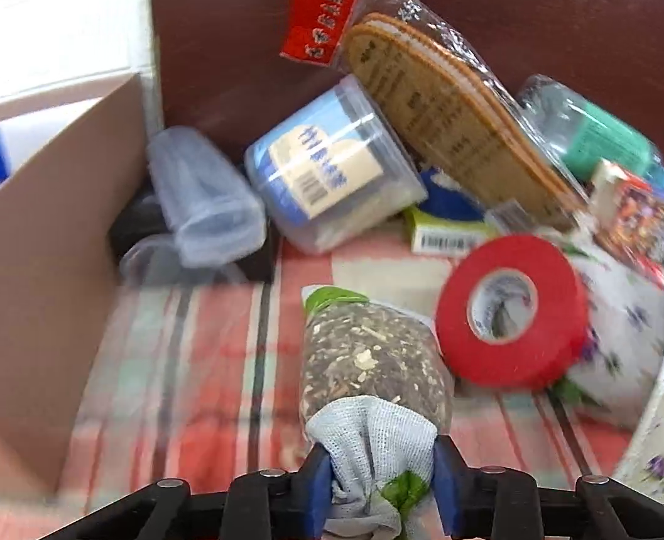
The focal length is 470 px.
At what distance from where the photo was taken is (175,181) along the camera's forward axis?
24.7 cm

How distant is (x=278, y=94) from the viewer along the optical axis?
31.0 cm

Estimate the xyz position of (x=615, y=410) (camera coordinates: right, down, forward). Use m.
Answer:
(0.134, 0.063, 0.185)

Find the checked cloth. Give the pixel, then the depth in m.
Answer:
(210, 367), 0.228 m

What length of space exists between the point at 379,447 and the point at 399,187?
169 mm

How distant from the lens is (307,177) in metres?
0.26

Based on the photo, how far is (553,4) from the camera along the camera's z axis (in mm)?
265

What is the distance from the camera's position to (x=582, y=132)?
0.835ft

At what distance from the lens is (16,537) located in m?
0.15

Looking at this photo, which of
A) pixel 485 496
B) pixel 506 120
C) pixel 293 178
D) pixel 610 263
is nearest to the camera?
pixel 485 496

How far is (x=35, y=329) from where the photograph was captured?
0.573 ft

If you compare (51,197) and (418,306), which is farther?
(418,306)

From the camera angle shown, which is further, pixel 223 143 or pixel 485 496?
pixel 223 143

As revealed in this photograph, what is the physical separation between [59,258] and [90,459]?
0.10m

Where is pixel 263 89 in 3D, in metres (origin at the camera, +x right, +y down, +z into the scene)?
(-0.049, -0.126, 0.308)

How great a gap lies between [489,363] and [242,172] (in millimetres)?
187

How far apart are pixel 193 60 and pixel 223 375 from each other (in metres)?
0.21

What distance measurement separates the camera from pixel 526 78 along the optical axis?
0.980ft
